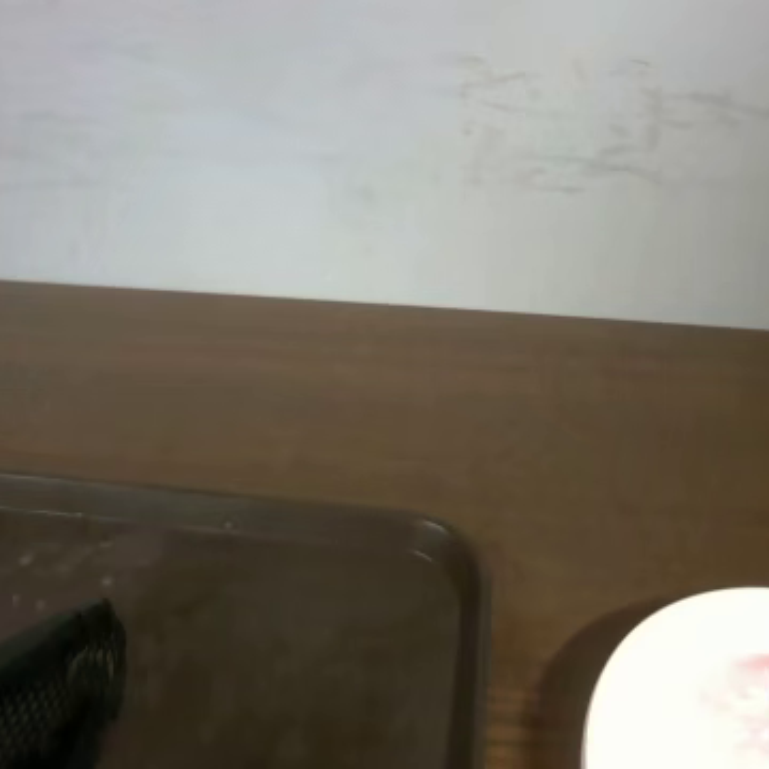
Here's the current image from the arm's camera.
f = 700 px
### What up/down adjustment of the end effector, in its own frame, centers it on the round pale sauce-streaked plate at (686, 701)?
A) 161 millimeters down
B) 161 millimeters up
A)

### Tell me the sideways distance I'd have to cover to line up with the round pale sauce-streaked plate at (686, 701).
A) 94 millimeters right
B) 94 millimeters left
A)

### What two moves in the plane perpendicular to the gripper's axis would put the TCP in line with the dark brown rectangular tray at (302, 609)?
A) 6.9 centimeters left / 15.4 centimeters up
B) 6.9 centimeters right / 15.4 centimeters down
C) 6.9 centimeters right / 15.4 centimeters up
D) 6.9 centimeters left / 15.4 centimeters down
D)

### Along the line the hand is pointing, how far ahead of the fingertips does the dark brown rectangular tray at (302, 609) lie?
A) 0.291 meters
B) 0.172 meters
B)

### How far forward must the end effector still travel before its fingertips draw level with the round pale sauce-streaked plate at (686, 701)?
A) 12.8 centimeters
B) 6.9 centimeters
A)

